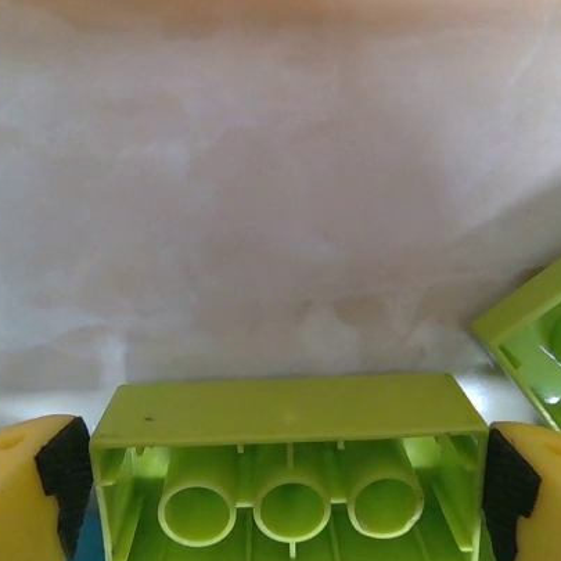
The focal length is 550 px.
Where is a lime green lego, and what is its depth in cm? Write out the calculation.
Location: (279, 477)
Endpoints: (94, 475), (481, 475)
Span in pixels = 481 - 94 = 387 px
Actual span: about 6.3 cm
Depth = focal length * actual span / span in pixels = 550 * 6.3 / 387 = 9.0 cm
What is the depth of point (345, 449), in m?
0.09
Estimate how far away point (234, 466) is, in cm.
9.1
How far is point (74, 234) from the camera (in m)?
0.10
